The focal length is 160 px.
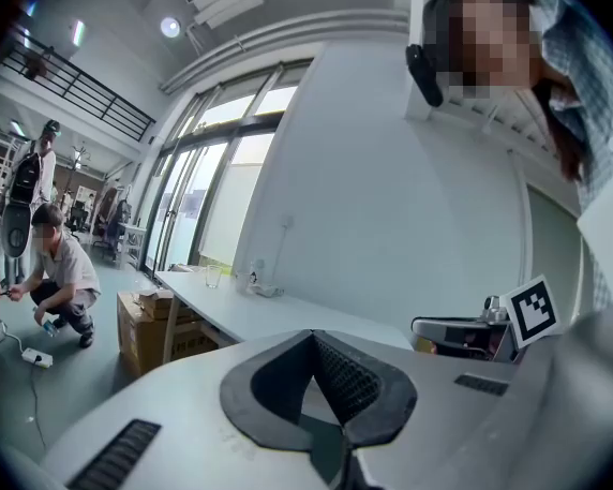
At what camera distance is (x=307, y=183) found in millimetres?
1193

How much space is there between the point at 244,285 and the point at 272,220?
0.595 m

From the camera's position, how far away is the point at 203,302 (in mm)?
501

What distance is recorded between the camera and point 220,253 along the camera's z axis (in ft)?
5.689

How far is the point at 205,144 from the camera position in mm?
2158

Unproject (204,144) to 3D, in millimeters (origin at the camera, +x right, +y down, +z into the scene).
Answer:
(-1665, -1665, 2168)

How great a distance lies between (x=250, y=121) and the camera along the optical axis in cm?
184.7

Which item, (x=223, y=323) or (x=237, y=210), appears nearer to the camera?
(x=223, y=323)

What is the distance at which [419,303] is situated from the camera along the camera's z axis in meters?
0.845

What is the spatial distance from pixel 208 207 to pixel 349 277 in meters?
1.886

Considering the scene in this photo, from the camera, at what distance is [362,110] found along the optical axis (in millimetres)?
1167

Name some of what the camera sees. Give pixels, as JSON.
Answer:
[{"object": "clear cup", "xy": [211, 276]}]

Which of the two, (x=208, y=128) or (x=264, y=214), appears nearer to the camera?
(x=264, y=214)

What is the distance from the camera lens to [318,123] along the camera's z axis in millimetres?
1264

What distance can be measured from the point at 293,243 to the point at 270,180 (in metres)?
0.586

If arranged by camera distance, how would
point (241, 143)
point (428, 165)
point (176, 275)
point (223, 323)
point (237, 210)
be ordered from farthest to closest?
point (241, 143) → point (237, 210) → point (428, 165) → point (176, 275) → point (223, 323)

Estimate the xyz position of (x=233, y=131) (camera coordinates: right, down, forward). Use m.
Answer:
(-1.045, -1.637, 1.952)

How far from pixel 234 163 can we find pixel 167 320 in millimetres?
1957
